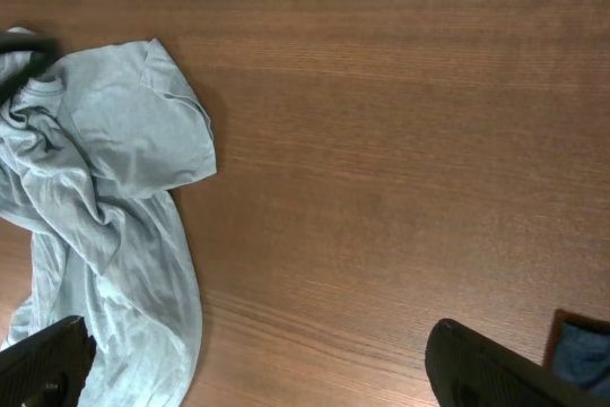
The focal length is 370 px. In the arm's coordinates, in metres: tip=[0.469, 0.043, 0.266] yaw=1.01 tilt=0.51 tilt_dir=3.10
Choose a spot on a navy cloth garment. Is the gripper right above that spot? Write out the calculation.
Navy cloth garment: at (586, 362)
Going straight down, the gripper lands at: (335, 241)
Gap right in the image ≈ 0.202 m
Gap up in the image ≈ -0.092 m
Image right, in the arm's axes = (cos(yaw), sin(yaw)) = (cos(1.01), sin(1.01)) = (0.532, 0.847)
Image up, in the arm's axes = (-sin(yaw), cos(yaw)) = (-0.847, 0.532)
Move = gap right × image right + gap up × image up = 0.202 × (0.532, 0.847) + (-0.092) × (-0.847, 0.532) = (0.185, 0.122) m
Goal = tip + move = (0.469, 0.043) + (0.185, 0.122) = (0.654, 0.165) m
Distance to move = √(0.185² + 0.122²) = 0.222 m
Lined up (within 0.02 m)? 0.222 ≥ 0.02, so no
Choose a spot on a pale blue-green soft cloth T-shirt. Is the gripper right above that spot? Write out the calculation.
Pale blue-green soft cloth T-shirt: at (97, 140)
Going straight down, the gripper lands at: (335, 241)
Gap right in the image ≈ -0.273 m
Gap up in the image ≈ 0.110 m
Image right, in the arm's axes = (cos(yaw), sin(yaw)) = (cos(1.01), sin(1.01)) = (0.532, 0.847)
Image up, in the arm's axes = (-sin(yaw), cos(yaw)) = (-0.847, 0.532)
Move = gap right × image right + gap up × image up = -0.273 × (0.532, 0.847) + 0.110 × (-0.847, 0.532) = (-0.238, -0.173) m
Goal = tip + move = (0.469, 0.043) + (-0.238, -0.173) = (0.231, -0.130) m
Distance to move = √((-0.238)² + (-0.173)²) = 0.294 m
Lined up (within 0.02 m)? 0.294 ≥ 0.02, so no
